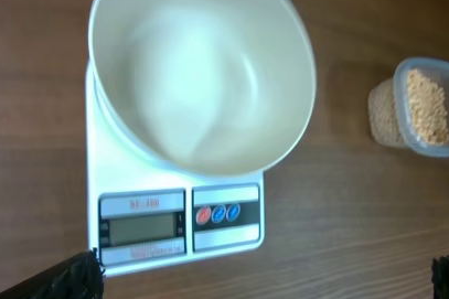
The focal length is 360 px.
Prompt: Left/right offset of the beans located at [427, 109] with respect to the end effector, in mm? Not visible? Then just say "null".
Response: The off-center distance of the beans located at [427, 109] from the gripper centerline is 196 millimeters right.

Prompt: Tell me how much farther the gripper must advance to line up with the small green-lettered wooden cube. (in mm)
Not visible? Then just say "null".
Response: null

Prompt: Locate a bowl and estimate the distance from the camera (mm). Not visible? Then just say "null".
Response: [199, 59], 304 millimeters

